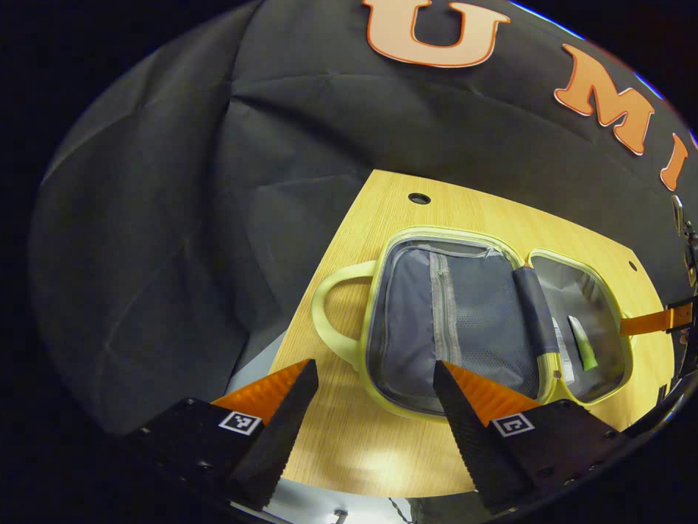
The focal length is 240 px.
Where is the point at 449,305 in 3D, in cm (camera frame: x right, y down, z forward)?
(13.4, 6.6, 29.2)

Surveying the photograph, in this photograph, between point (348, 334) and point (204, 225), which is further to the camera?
point (204, 225)

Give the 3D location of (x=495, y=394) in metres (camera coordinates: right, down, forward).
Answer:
(0.070, 0.075, 0.082)

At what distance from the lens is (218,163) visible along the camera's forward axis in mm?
485

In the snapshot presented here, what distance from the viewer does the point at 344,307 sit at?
1.042 feet

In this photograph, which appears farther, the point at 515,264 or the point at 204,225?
the point at 204,225

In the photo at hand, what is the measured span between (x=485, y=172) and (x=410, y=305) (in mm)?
486

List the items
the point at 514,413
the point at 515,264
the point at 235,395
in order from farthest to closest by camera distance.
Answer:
the point at 515,264 → the point at 235,395 → the point at 514,413

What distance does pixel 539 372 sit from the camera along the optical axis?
0.610 ft

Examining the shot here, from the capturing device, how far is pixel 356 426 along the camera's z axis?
0.200 meters

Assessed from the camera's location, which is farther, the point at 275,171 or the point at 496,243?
the point at 275,171

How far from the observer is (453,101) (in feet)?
1.215

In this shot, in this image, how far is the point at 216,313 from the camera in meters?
0.663

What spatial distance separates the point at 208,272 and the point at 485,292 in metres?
0.674

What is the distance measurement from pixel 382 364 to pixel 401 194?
0.482 metres

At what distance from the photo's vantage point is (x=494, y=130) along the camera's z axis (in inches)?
15.57

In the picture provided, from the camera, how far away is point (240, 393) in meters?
0.093

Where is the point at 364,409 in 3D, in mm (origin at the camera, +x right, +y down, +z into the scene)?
(12, 187, 215)

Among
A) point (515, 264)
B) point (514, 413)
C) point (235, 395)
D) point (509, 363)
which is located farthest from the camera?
point (515, 264)

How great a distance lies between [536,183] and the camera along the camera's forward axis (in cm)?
46.2

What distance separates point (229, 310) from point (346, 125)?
74.2 cm

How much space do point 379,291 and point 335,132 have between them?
0.483 metres

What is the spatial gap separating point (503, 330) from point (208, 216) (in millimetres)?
686
